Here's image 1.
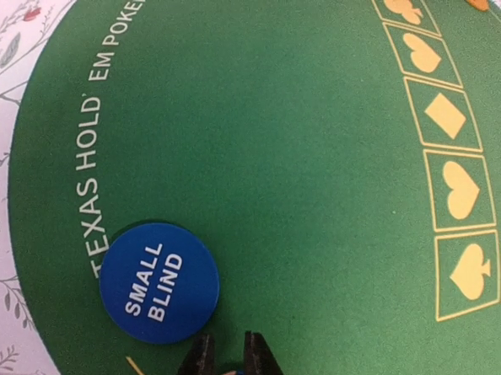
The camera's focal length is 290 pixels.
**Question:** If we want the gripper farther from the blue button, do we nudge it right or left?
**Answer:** right

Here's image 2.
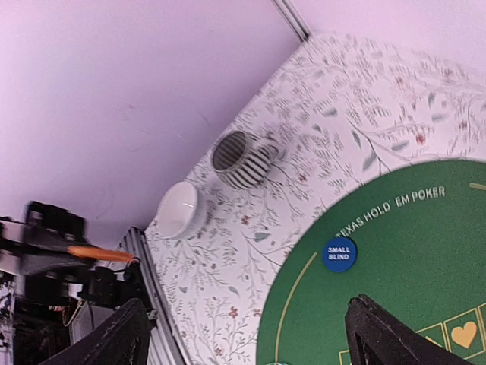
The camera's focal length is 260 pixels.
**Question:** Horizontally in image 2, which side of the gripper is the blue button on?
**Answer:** right

